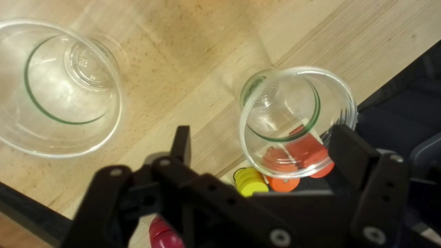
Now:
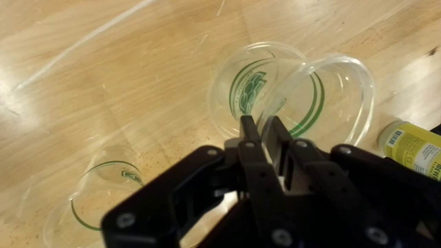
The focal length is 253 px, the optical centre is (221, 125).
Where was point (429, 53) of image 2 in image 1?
out of view
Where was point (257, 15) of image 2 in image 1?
out of view
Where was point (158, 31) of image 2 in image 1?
out of view
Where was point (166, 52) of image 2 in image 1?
out of view
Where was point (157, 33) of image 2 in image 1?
out of view
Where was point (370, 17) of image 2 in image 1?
out of view
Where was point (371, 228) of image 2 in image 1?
on the gripper
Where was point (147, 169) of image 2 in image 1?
[136, 66]
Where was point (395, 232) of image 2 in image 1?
on the gripper
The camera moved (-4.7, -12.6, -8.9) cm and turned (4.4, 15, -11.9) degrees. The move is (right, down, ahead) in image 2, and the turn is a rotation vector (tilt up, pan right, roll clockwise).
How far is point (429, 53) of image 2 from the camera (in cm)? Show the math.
In image 1: out of view, so can't triangulate
Estimated depth ~ 39.8 cm
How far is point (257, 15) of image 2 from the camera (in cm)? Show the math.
In image 1: out of view, so can't triangulate
Estimated depth ~ 29.4 cm
